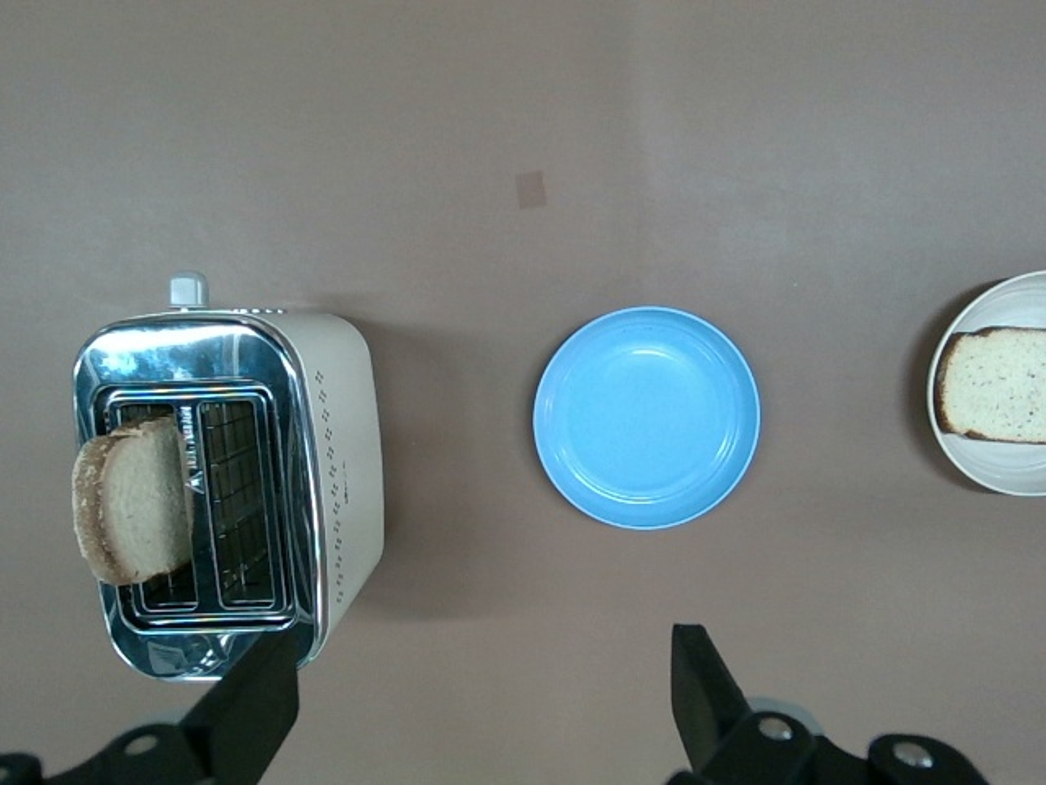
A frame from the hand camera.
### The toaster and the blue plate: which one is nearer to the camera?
toaster

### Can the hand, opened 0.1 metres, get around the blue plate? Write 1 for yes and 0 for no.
0

